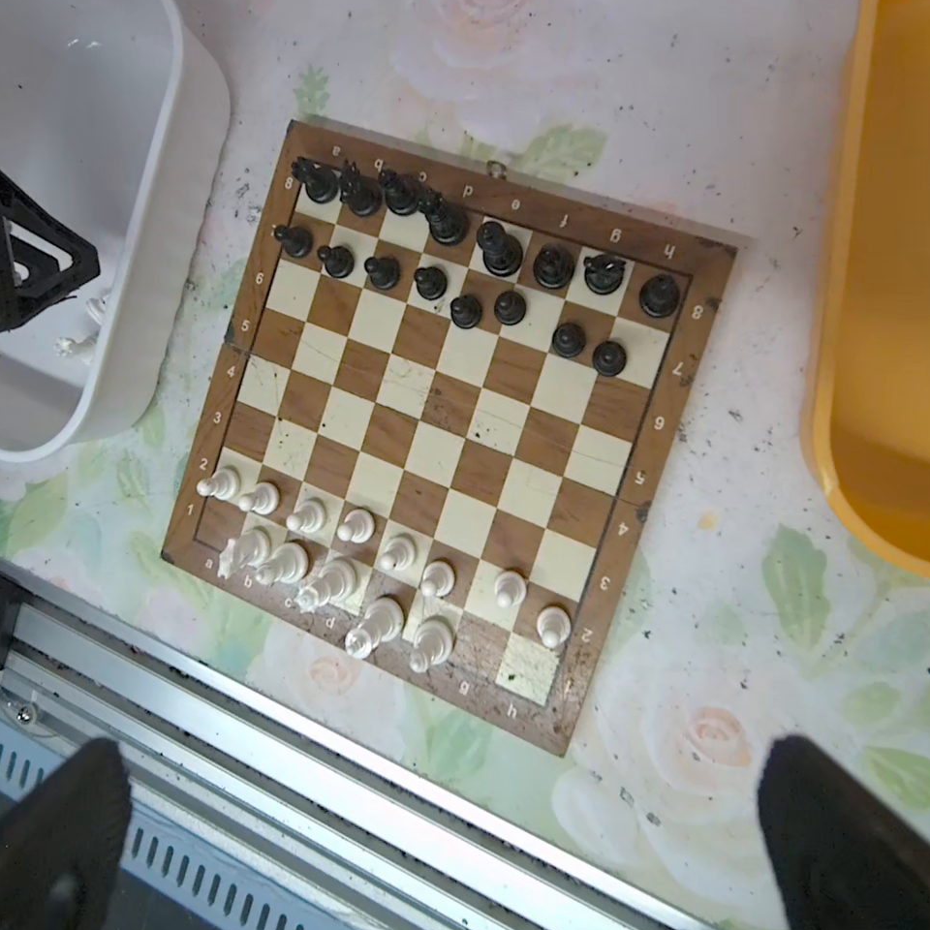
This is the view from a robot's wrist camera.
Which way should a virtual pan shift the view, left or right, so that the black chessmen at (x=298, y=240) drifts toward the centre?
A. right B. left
B.
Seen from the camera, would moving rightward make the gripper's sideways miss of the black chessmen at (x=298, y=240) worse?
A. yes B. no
A.
